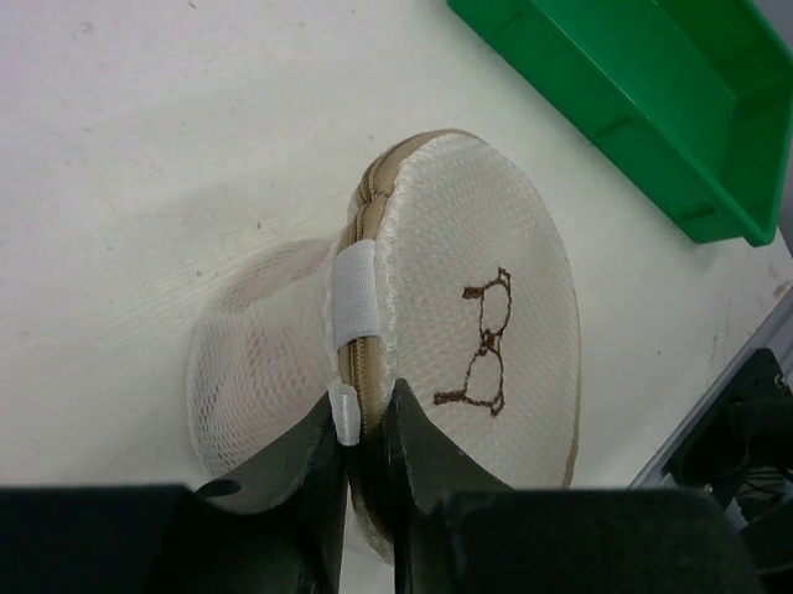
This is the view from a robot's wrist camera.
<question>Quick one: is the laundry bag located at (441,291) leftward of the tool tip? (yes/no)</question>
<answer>no</answer>
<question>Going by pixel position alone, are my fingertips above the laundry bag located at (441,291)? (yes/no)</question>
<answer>no</answer>
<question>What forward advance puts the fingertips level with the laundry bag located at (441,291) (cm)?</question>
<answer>2.6 cm</answer>
